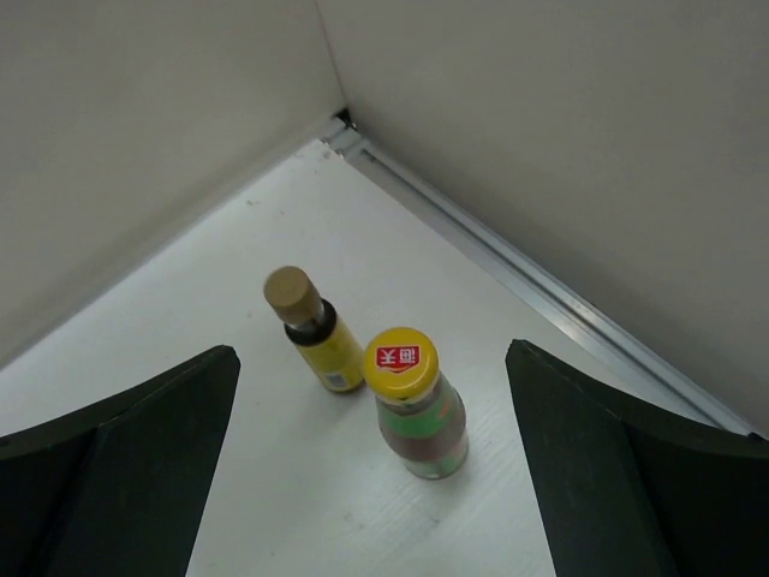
Input: Gripper needs to go left or right to reach the tan cap?
Output: Left.
Input: If we only count the gripper's forward direction, how far is the tan cap from the fingertips? Round it.
Output: About 9 centimeters.
